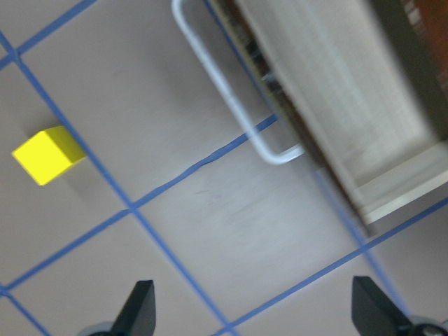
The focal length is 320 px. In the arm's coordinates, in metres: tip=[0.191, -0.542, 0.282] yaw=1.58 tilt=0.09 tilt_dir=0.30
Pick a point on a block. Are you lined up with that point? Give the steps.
Block: at (52, 152)
Spot straight below the gripper: (230, 170)
Offset right in the picture ≈ -0.210 m
Offset up in the picture ≈ 0.037 m
Picture right, in the arm's axes = (cos(yaw), sin(yaw)) = (cos(1.58), sin(1.58)) = (-0.009, 1.000)
Picture up, in the arm's axes = (-sin(yaw), cos(yaw)) = (-1.000, -0.009)
Move = offset right × picture right + offset up × picture up = -0.210 × (-0.009, 1.000) + 0.037 × (-1.000, -0.009) = (-0.035, -0.210) m
Target = tip + move = (0.191, -0.542) + (-0.035, -0.210) = (0.156, -0.752) m
Length of the move = √((-0.035)² + (-0.210)²) = 0.213 m
Lined up (within 0.02 m)? 0.213 ≥ 0.02, so no
